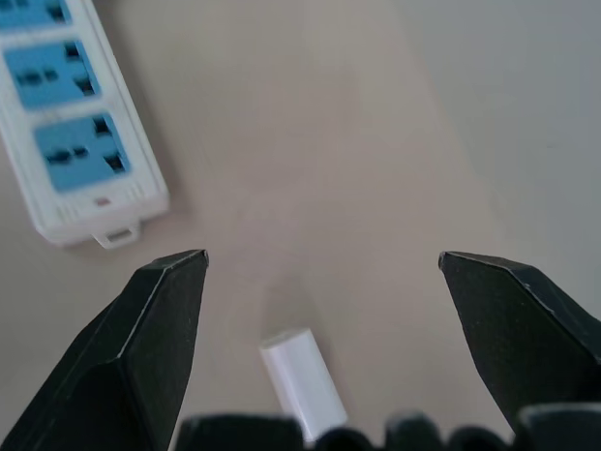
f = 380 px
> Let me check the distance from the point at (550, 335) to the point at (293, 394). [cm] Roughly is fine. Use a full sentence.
Measured in 3D, the distance from the point at (550, 335) to the point at (293, 394) is 16 centimetres.
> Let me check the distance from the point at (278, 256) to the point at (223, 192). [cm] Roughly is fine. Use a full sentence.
Measured in 3D, the distance from the point at (278, 256) to the point at (223, 192) is 5 centimetres.
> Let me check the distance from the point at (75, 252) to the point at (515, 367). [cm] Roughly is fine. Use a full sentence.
Measured in 3D, the distance from the point at (75, 252) to the point at (515, 367) is 20 centimetres.
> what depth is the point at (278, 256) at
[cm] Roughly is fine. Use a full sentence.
Looking through the camera, the point at (278, 256) is about 23 centimetres away.
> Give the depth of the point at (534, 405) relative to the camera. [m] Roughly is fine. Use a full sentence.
The distance from the camera to the point at (534, 405) is 0.07 metres.
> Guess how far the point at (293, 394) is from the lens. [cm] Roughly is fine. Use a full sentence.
The distance from the camera to the point at (293, 394) is 20 centimetres.
